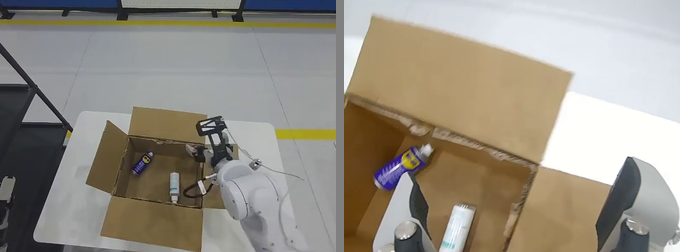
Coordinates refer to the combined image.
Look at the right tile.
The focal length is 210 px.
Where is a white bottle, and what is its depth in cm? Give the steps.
Position in the image: (458, 231)
Endpoints: (443, 237), (465, 244)
Size in the image = √((465 − 443)² + (244 − 237)²) = 23 px
Real size ≈ 3.8 cm
Depth = focal length × real size / size in the image = 210 × 3.8 / 23 = 34.7 cm
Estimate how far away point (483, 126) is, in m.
0.267
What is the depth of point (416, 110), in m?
0.276
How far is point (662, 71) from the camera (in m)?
1.221
